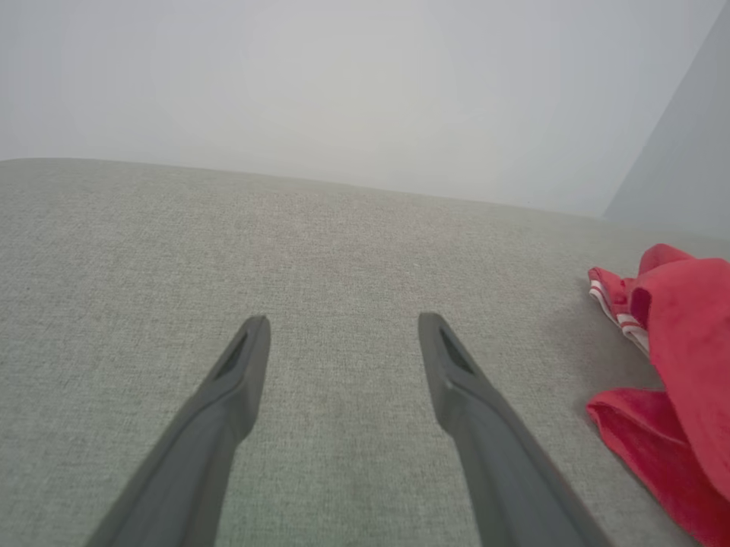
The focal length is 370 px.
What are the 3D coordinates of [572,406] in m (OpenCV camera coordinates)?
(0.115, 0.074, 0.204)

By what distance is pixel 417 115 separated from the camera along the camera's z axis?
0.588m

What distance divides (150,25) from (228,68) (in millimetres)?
108

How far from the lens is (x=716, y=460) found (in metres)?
0.162

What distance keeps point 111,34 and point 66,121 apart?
0.149 metres

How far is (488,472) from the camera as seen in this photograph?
66 millimetres

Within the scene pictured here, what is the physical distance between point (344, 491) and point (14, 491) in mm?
130

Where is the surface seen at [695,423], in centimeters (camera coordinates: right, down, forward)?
(15.8, 7.2, 17.3)

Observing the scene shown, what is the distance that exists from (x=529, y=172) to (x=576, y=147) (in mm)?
83

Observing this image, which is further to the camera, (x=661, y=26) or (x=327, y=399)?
(x=661, y=26)

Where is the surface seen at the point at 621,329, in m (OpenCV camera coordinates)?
(0.177, 0.039, 0.257)

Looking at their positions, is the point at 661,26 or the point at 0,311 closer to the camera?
the point at 0,311

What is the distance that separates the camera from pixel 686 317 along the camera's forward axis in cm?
20.7

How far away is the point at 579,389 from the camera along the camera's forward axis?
0.700 feet

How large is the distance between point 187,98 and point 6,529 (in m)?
0.556

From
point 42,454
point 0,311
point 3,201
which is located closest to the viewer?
point 42,454

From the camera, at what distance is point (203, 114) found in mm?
550

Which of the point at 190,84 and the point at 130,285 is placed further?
the point at 190,84

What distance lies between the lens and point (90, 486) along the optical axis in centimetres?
13.6

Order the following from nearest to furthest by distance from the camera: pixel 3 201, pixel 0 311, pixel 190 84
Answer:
pixel 0 311
pixel 3 201
pixel 190 84

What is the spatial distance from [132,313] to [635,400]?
0.899 feet

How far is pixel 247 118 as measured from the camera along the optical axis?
0.561 m

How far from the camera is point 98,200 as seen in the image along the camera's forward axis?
0.302 meters
